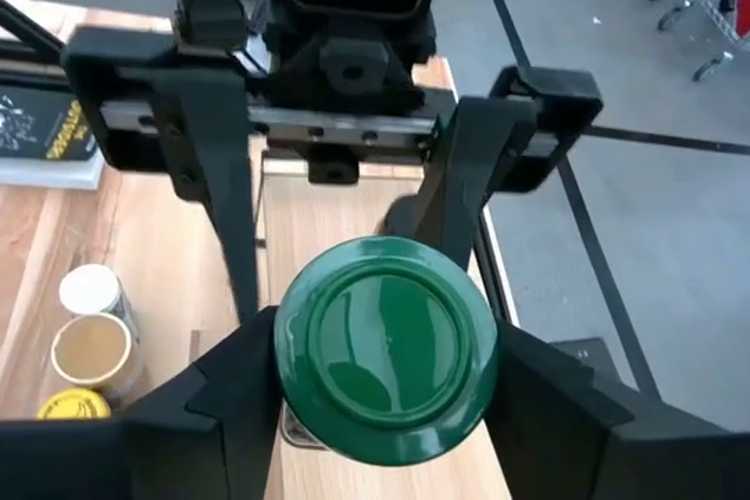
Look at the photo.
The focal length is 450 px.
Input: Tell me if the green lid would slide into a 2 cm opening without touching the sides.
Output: no
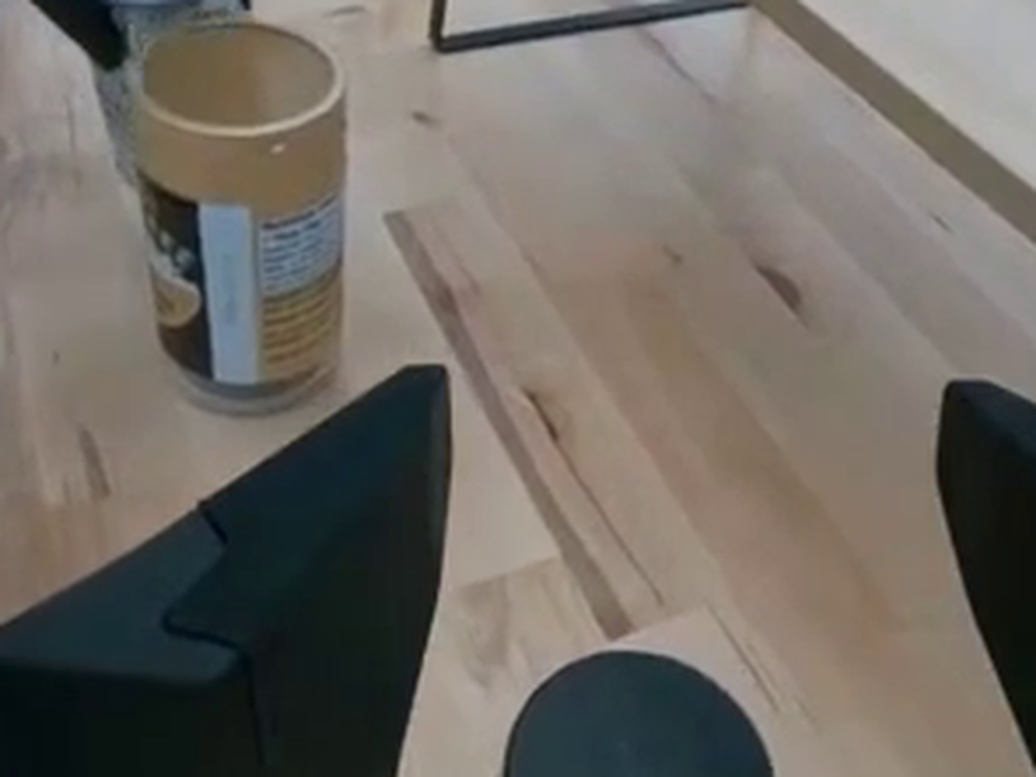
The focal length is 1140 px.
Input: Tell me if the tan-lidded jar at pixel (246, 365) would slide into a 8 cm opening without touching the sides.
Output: yes
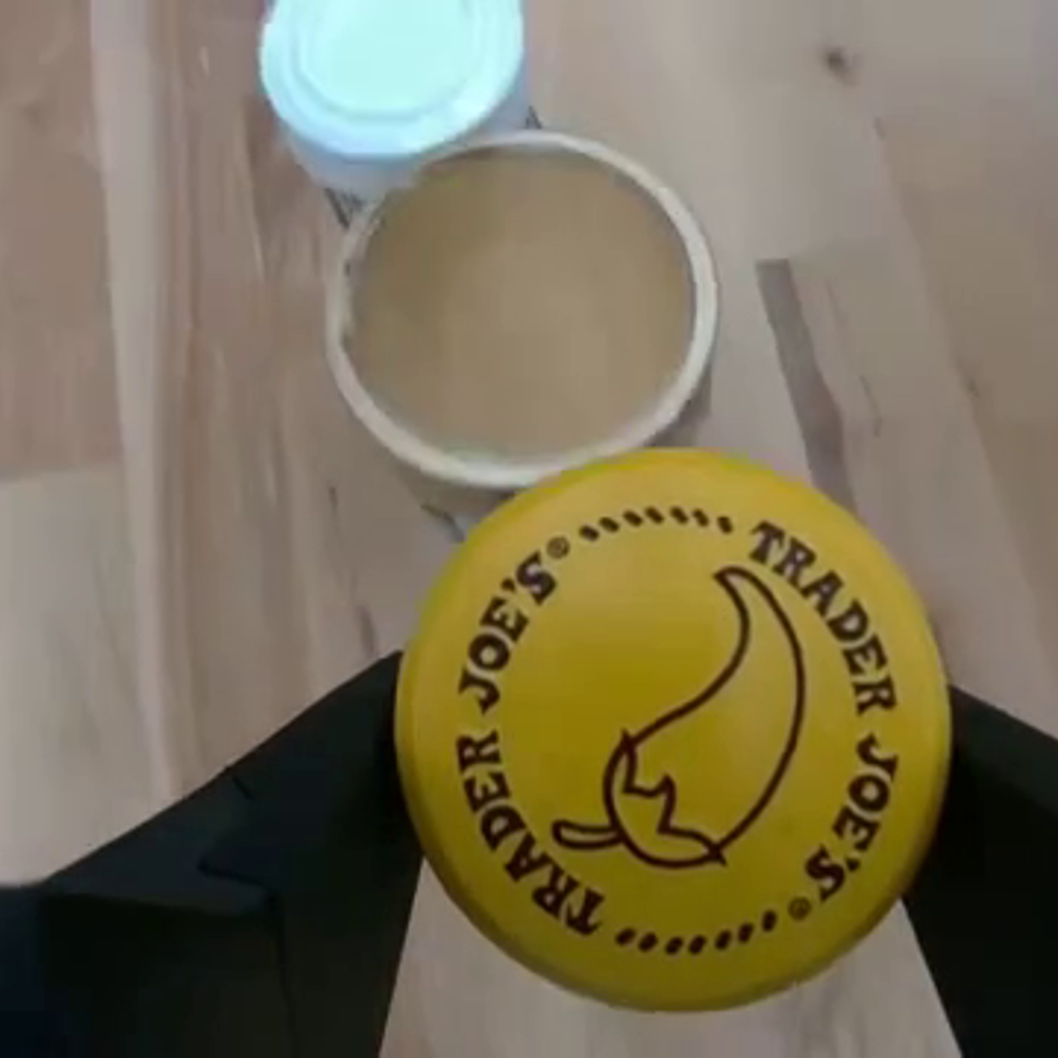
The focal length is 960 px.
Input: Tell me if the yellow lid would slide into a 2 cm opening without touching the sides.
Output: no
